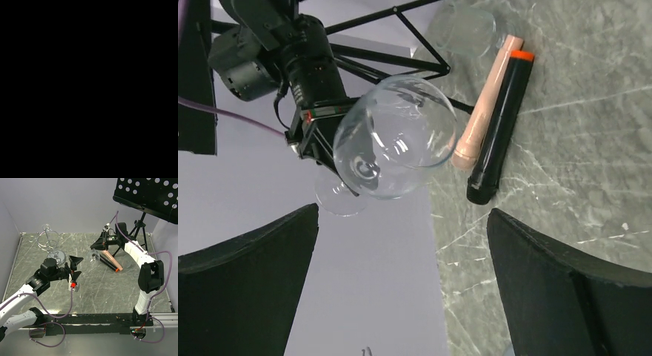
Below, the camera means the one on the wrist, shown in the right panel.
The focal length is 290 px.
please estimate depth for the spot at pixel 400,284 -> 651mm
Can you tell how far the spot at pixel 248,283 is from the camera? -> 88mm
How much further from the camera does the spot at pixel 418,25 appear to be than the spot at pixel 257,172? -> 173mm
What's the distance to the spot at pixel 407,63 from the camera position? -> 590mm
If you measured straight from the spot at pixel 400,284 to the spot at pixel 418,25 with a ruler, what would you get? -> 680mm
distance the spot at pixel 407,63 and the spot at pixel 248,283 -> 571mm
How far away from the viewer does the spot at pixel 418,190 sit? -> 740mm
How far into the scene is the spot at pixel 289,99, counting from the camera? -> 698mm
